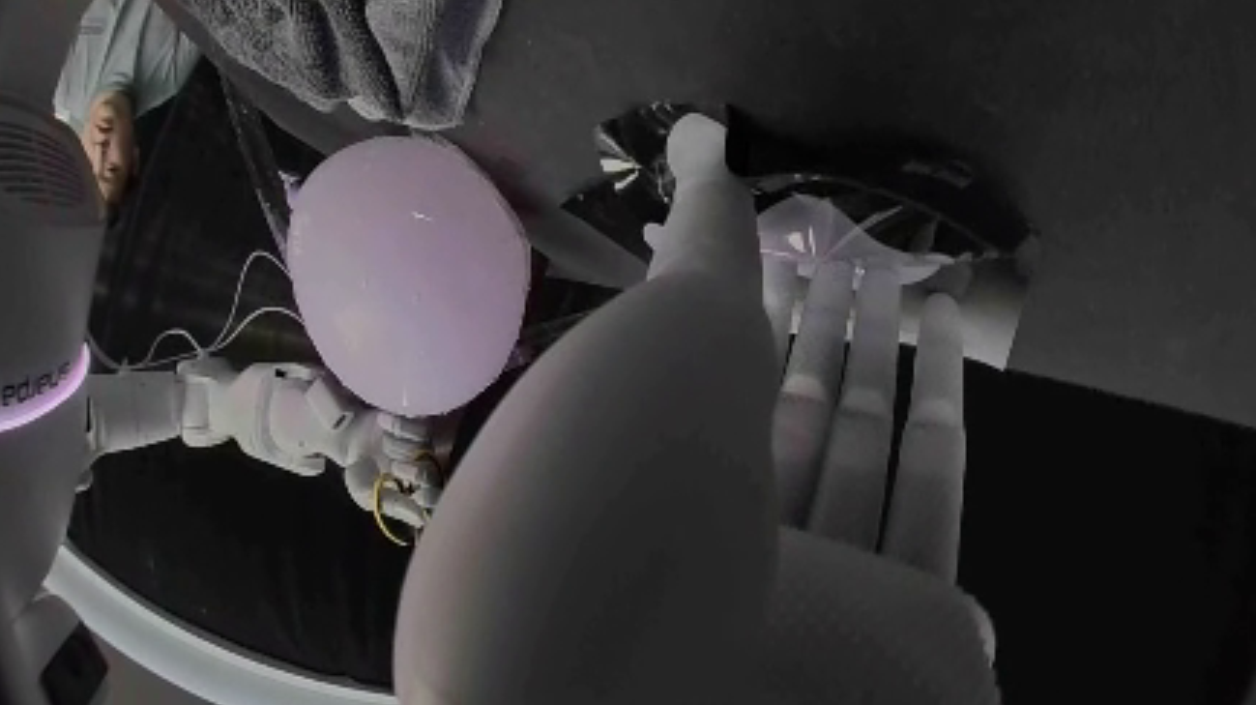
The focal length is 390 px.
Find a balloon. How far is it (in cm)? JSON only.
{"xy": [407, 265], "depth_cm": 21.5}
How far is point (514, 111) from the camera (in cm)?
17.0
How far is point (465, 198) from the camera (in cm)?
23.3
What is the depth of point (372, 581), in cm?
116.9
